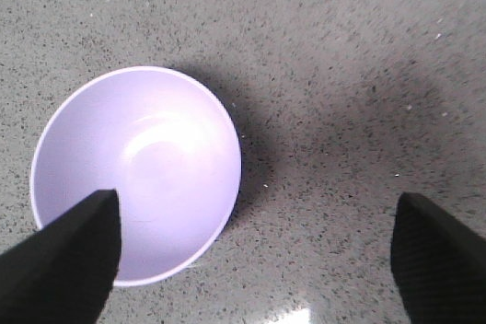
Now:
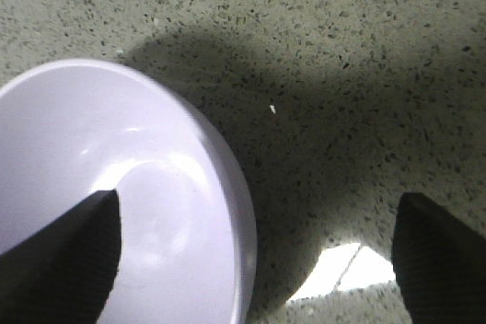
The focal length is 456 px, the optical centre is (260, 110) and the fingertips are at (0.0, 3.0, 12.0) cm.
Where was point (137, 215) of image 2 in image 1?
[149, 173]
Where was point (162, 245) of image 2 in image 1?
[167, 190]
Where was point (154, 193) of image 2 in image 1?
[162, 158]
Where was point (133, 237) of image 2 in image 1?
[147, 188]
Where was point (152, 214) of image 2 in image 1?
[161, 170]
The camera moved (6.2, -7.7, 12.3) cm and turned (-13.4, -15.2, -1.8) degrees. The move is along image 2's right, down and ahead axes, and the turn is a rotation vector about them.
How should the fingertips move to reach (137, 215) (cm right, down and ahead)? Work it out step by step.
Match in image 1: (149, 173)
Lens distortion: small
Without the rotation = (149, 173) rotated by (13.4, 15.2, 1.8) degrees = (273, 63)
Parallax in y = 63 - 215 = -152 px
Pixels from centre = 63 - 110 = -47 px
Depth = (focal length * move down - pixels from centre * move ahead) / parallax = (456 * (-7.7) - (-47) * 12.3) / (-152) = (-3511.2 - (-578.1)) / (-152) = -2933.1 / (-152) = 19.3 cm
Right of the camera = (x - centre x) * depth / focal length = (137 - 260) * 19.3 / 456 = -5.2 cm
Down from the camera = (y - centre y) * depth / focal length = (215 - 110) * 19.3 / 456 = 4.4 cm
From the fingertips = (right, down, depth) - fingertips = (-5.2, 4.4, 19.3) - (0.0, 3.0, 12.0) = (-5.2, 1.4, 7.3) cm
Between the fingers? no
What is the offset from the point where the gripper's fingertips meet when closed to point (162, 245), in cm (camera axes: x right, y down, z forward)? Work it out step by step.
Match in image 1: (167, 190)
Lens distortion: small
Without the rotation = (167, 190) rotated by (13.4, 15.2, 1.8) degrees = (289, 80)
Parallax in y = 80 - 245 = -165 px
Pixels from centre = 80 - 110 = -30 px
Depth = (focal length * move down - pixels from centre * move ahead) / parallax = (456 * (-7.7) - (-30) * 12.3) / (-165) = (-3511.2 - (-369)) / (-165) = -3142.2 / (-165) = 19.0 cm
Right of the camera = (x - centre x) * depth / focal length = (162 - 260) * 19.0 / 456 = -4.1 cm
Down from the camera = (y - centre y) * depth / focal length = (245 - 110) * 19.0 / 456 = 5.6 cm
From the fingertips = (right, down, depth) - fingertips = (-4.1, 5.6, 19.0) - (0.0, 3.0, 12.0) = (-4.1, 2.6, 7.0) cm
Between the fingers? no
